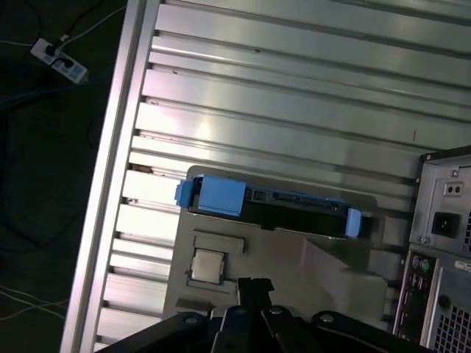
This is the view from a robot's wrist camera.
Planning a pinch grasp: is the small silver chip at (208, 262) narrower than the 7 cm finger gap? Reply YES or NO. YES
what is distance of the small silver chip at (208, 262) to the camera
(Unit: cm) 31.6 cm
